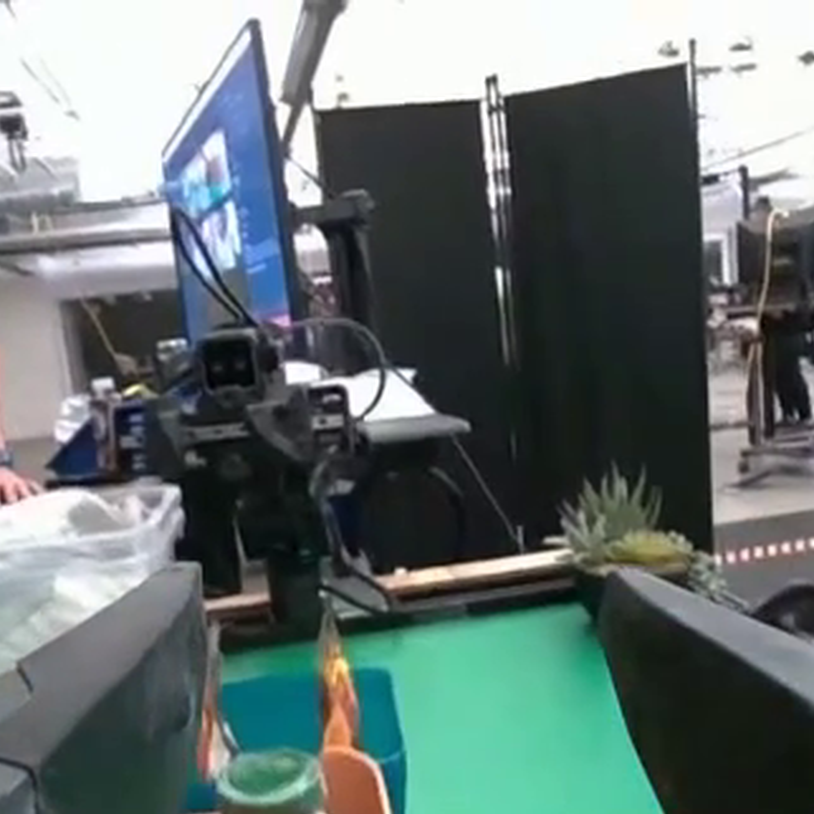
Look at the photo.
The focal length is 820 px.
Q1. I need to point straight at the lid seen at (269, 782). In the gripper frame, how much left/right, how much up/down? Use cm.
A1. left 3.7 cm, down 18.8 cm

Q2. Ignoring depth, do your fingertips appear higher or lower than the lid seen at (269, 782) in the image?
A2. higher

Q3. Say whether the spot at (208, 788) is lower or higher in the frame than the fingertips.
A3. lower

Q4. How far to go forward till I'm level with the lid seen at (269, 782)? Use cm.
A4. roughly 17.4 cm

